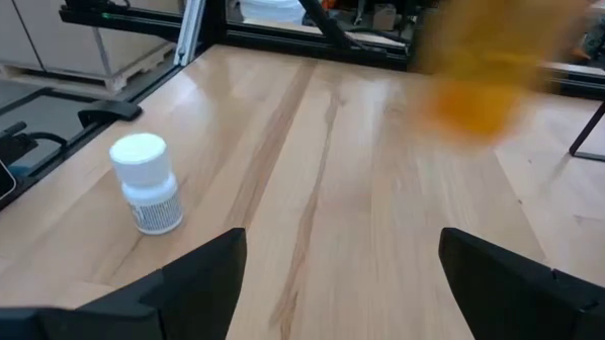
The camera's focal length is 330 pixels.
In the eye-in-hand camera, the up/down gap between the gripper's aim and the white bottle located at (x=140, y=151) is 2mm up.
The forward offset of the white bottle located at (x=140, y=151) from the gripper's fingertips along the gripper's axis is 103mm.
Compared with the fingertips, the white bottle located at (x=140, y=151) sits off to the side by 118mm to the left.
